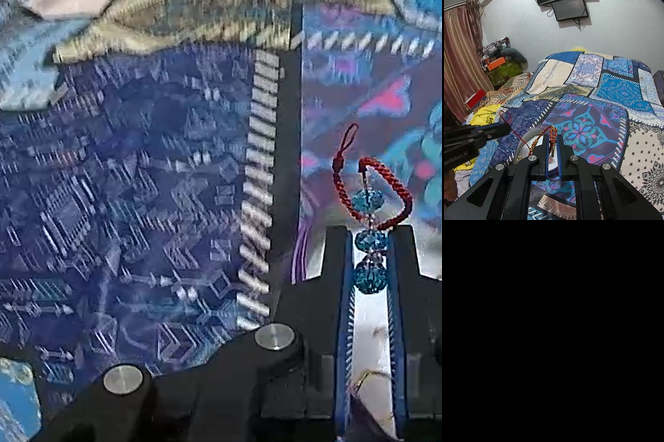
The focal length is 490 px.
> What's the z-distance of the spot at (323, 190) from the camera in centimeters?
approx. 22.1 cm
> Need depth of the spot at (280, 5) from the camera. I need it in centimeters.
approx. 29.6 cm
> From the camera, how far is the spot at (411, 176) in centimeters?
approx. 22.4 cm
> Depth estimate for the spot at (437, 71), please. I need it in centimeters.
approx. 25.4 cm
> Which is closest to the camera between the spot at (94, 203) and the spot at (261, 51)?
the spot at (94, 203)
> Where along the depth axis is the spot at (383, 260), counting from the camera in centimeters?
approx. 11.4 cm
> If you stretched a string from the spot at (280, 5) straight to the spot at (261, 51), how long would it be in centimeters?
approx. 5.2 cm
